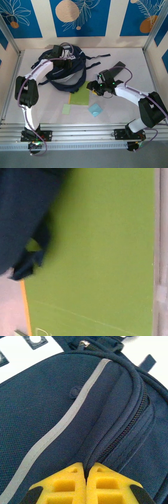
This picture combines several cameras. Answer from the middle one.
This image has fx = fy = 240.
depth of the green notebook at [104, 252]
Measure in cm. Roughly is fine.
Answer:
17 cm
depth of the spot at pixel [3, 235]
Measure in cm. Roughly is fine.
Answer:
16 cm
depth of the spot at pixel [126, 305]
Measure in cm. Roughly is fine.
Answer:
17 cm
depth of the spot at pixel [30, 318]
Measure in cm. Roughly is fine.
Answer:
25 cm
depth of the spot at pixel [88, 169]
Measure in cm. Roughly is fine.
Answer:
16 cm
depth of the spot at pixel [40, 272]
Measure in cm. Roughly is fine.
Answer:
22 cm
